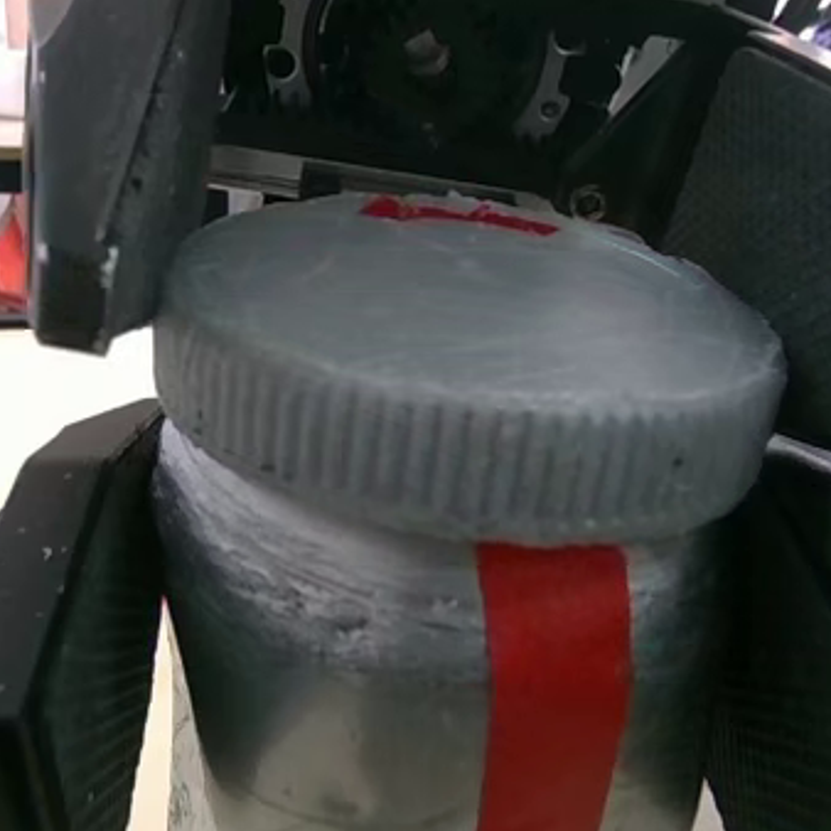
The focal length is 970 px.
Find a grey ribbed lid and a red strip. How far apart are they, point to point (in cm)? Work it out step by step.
Grey ribbed lid: at (478, 374), depth ≈ 6.3 cm
Red strip: at (554, 601), depth ≈ 6.5 cm
Difference in the image plane ≈ 1.6 cm
Depth difference = 6.5 − 6.3 = 0.2 cm
Straight-line distance = √(difference in the image plane² + depth difference²) = √(1.6² + 0.2²) = 1.6 cm
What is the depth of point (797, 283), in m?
0.08
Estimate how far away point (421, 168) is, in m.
0.13
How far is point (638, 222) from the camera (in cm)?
11.9
